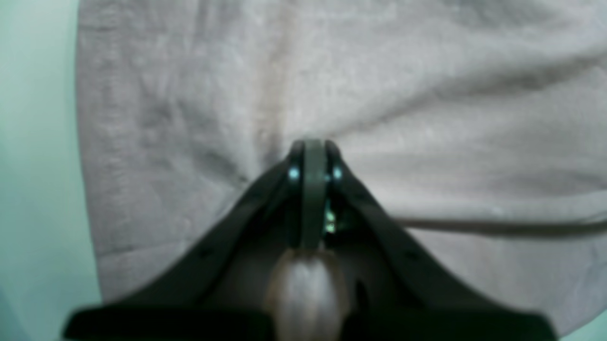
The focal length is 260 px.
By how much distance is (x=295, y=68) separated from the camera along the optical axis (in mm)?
134

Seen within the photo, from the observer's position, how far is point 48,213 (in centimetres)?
12.7

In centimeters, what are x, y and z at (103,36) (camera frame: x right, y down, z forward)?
(-10.3, -6.9, 12.8)

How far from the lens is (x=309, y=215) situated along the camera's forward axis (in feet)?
0.328

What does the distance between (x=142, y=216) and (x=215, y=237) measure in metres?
0.085

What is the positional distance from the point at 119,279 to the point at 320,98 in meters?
0.138

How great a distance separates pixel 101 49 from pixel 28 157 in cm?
6.4

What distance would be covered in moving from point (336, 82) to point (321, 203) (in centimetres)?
7.0

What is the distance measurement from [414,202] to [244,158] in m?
0.092

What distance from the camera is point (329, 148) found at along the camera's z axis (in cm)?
10.7

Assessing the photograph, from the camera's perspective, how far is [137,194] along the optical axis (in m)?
0.130

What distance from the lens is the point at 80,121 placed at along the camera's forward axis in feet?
0.416

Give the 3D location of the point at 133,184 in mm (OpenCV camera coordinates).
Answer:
(-89, 6, 130)

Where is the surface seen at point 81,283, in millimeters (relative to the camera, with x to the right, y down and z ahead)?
(-116, 56, 129)

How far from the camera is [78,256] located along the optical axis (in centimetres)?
12.9

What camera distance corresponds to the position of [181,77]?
0.130m

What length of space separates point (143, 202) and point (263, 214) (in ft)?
0.283

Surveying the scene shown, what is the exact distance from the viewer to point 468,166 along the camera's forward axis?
0.138 meters
